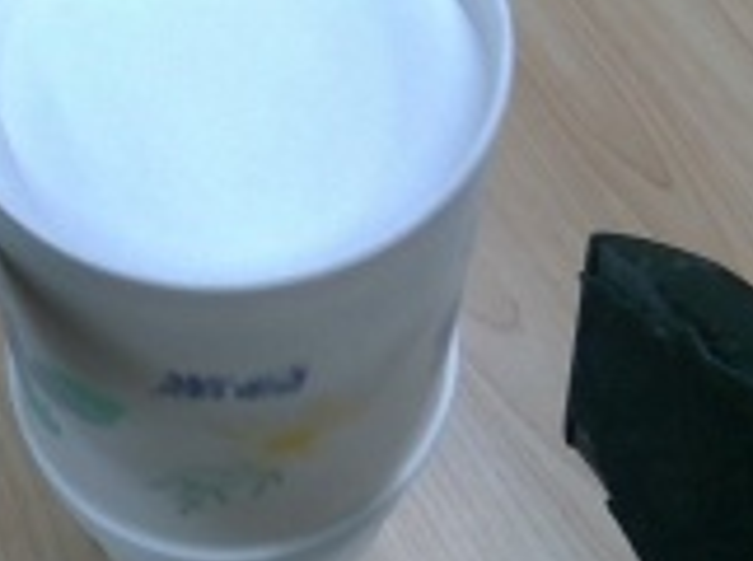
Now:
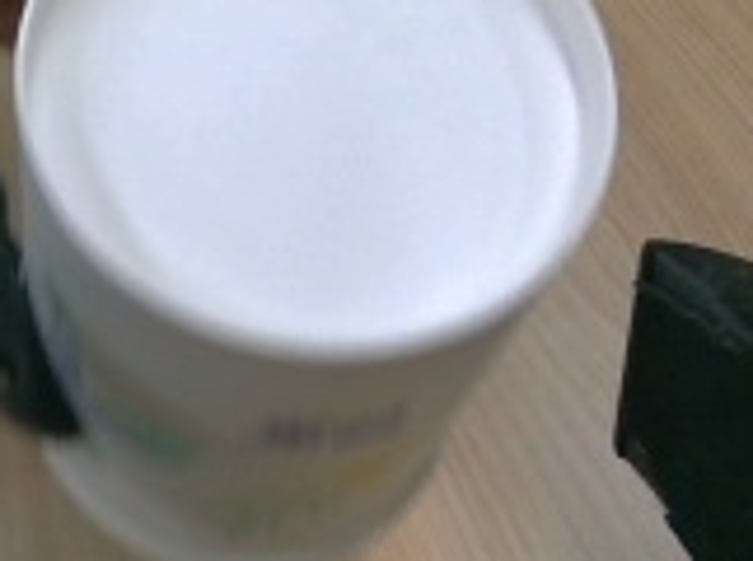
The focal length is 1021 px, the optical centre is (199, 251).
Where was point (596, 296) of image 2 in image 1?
out of view
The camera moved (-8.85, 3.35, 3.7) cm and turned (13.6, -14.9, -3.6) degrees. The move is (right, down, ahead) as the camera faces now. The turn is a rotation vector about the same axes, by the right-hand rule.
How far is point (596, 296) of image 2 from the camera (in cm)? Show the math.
In image 1: out of view, so can't triangulate
Estimated depth: about 27.2 cm
